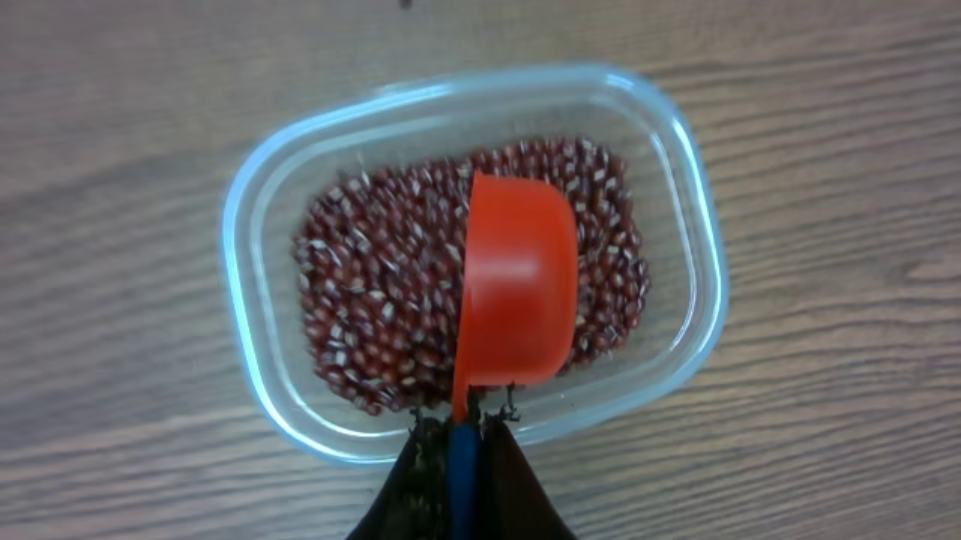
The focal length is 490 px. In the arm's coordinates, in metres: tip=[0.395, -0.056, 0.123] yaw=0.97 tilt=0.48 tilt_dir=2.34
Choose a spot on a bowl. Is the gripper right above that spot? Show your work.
Bowl: pixel (439, 117)
Where the gripper would land: (454, 376)
Error right in the image ~ -0.007 m
Error up in the image ~ 0.088 m
Image right, in the arm's axes = (cos(yaw), sin(yaw)) = (cos(0.97), sin(0.97)) = (0.565, 0.825)
Image up, in the arm's axes = (-sin(yaw), cos(yaw)) = (-0.825, 0.565)
Move = error right * image right + error up * image up = -0.007 * (0.565, 0.825) + 0.088 * (-0.825, 0.565) = (-0.077, 0.044) m
New position = tip + move = (0.395, -0.056) + (-0.077, 0.044) = (0.318, -0.012) m
Length of the move = sqrt((-0.077)**2 + 0.044**2) = 0.089 m
Lined up (within 0.02 m)? 0.089 >= 0.02, so no
